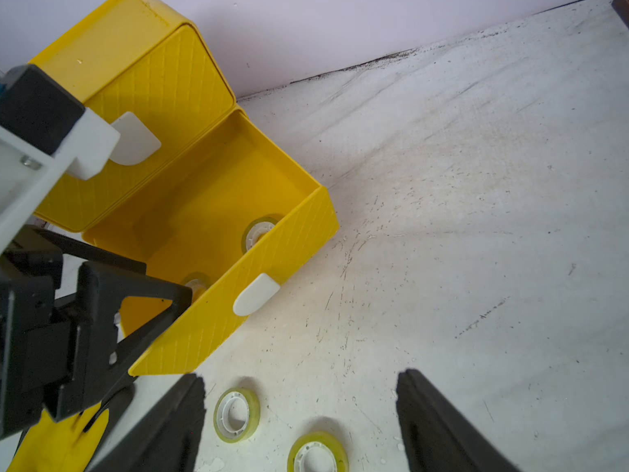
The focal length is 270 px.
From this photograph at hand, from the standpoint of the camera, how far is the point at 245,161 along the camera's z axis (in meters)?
0.319

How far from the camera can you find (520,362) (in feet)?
0.783

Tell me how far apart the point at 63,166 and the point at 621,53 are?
55.1 cm

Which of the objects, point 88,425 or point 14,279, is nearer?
point 14,279

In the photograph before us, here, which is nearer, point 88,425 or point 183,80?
point 183,80

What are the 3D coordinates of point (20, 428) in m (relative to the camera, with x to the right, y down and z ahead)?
(-0.127, 0.078, 0.113)

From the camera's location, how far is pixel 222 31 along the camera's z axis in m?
0.434

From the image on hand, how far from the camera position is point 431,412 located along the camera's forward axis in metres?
0.076

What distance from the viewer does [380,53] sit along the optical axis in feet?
1.492

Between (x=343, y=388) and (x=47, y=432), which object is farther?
(x=47, y=432)

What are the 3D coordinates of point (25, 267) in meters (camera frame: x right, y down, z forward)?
(-0.142, 0.014, 0.127)

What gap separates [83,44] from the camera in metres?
0.261

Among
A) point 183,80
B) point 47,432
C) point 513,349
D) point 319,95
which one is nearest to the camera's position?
point 183,80

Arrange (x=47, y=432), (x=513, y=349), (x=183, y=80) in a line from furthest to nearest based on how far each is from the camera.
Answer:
(x=47, y=432) → (x=513, y=349) → (x=183, y=80)

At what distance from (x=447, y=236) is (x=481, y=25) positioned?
332 millimetres

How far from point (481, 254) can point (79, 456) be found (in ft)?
1.533

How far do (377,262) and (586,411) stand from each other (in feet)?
0.602

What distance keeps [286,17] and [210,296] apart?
42.1cm

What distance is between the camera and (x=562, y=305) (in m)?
0.249

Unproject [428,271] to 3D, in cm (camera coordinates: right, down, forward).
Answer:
(11.6, 3.4, 29.0)

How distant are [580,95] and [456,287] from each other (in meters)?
0.263

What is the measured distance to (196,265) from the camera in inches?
10.88

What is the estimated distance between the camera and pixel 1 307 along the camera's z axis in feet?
0.358
